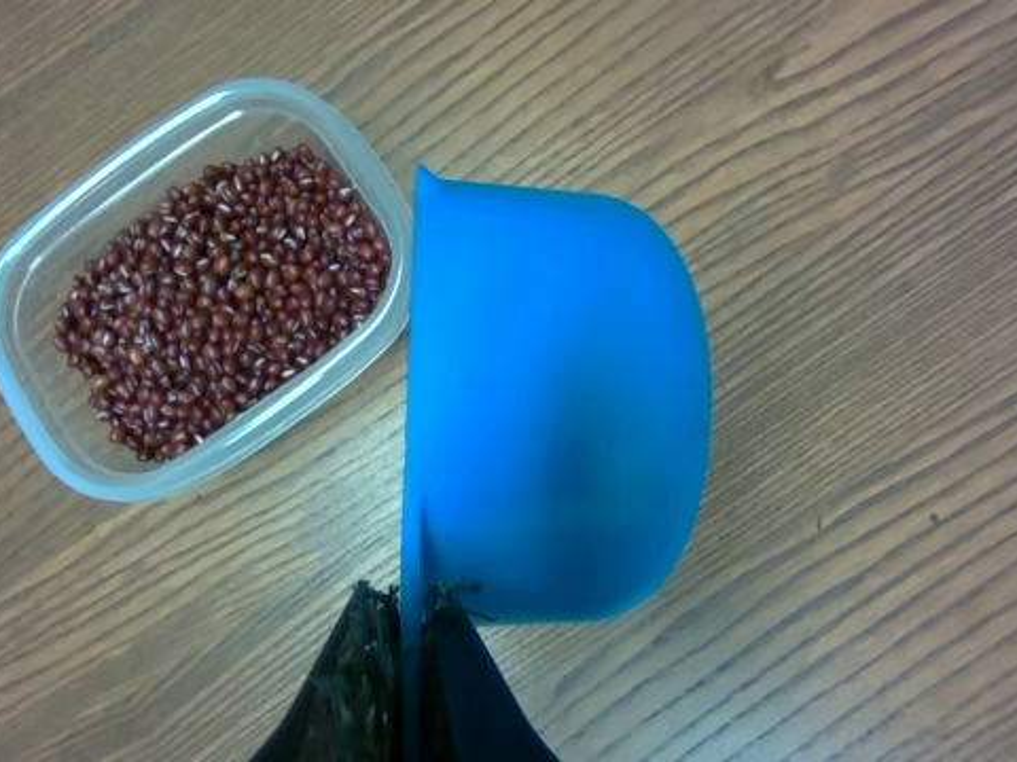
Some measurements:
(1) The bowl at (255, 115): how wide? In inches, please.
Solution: 6.3 inches, roughly.
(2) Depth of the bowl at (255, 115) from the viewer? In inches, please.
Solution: 10.1 inches from the camera.
